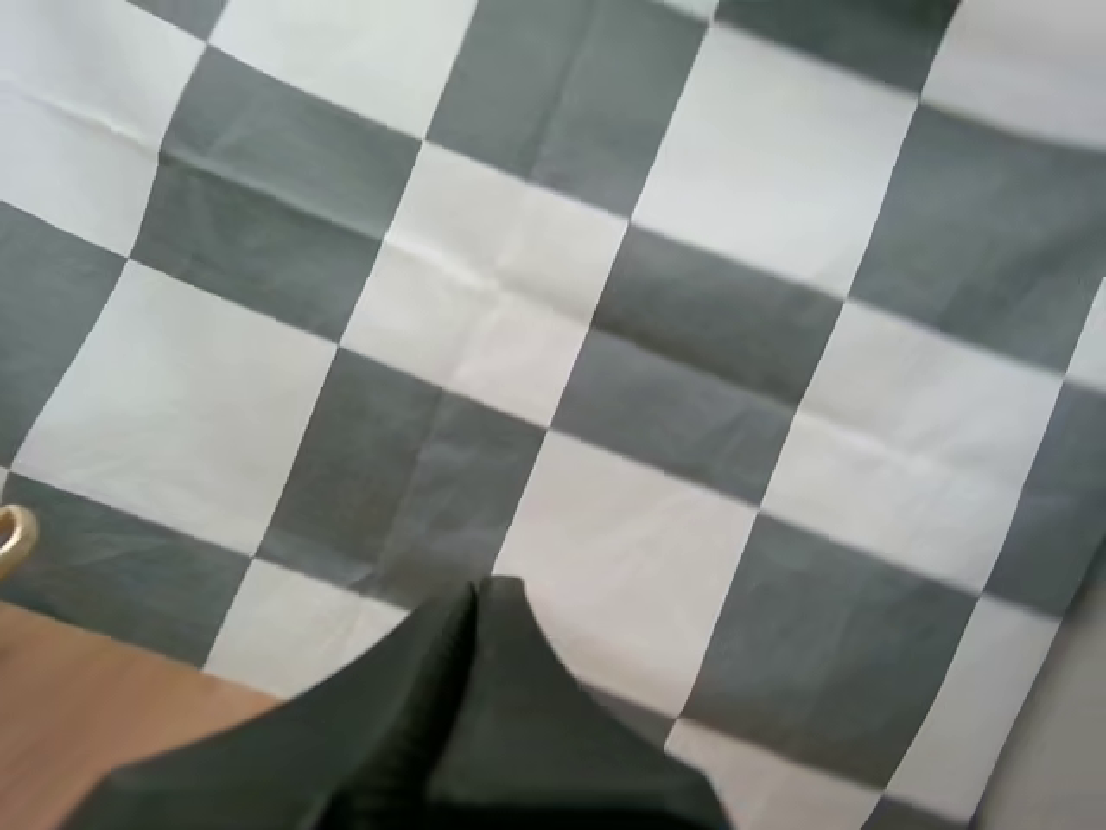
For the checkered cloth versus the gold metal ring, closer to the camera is the gold metal ring.
